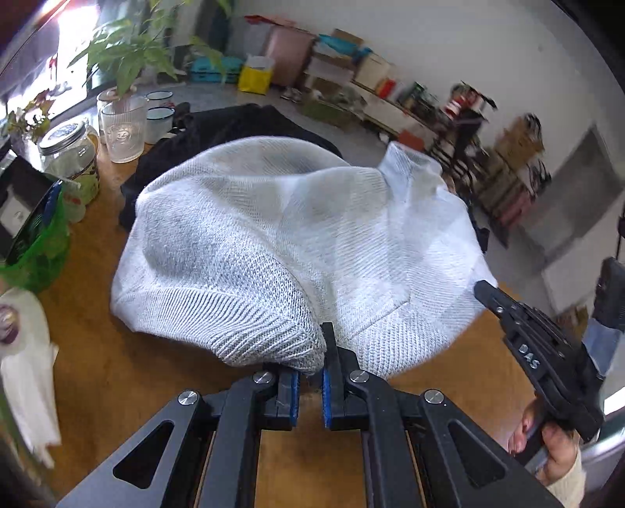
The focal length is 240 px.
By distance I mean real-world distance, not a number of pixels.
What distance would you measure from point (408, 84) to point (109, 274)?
2.724 meters

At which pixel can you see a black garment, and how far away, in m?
(234, 125), 0.269 m

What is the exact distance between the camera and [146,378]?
16.9cm

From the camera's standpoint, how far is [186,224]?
11.8 cm

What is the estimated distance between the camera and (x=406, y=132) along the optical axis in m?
1.754

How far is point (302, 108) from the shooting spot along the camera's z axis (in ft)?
6.029

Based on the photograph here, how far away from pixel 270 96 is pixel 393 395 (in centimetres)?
250.7

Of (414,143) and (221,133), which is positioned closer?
(221,133)

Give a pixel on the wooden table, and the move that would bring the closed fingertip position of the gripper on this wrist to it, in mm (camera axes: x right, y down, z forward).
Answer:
[129,371], offset (-171, 67, 34)

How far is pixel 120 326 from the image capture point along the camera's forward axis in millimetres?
183

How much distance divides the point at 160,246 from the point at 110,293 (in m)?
0.154

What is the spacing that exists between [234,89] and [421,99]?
73.52 inches

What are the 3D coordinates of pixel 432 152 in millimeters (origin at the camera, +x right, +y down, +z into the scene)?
(1162, -1057, 1847)

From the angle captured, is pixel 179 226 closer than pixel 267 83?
Yes

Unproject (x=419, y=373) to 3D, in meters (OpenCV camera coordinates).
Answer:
(0.154, 0.149, 0.282)

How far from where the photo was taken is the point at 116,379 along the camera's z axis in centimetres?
15.4

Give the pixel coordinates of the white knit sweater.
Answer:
(274, 242)

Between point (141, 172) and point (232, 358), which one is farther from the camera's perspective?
point (141, 172)

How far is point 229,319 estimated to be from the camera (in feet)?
0.306

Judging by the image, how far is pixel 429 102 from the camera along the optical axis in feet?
5.936
